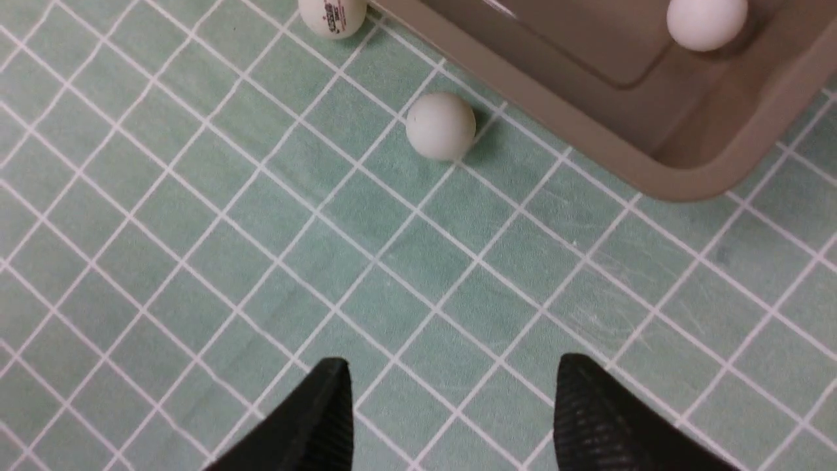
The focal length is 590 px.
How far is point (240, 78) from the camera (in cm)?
38.1
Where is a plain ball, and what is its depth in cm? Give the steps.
Pixel: (440, 116)
Opposite edges: (406, 126), (475, 126)
Apparent span = 475 - 406 = 69 px
Real span ≈ 3.9 cm
Distance = focal length · real span / apparent span = 590 · 3.9 / 69 = 33.3 cm
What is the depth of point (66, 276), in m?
0.38
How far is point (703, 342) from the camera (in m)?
0.33
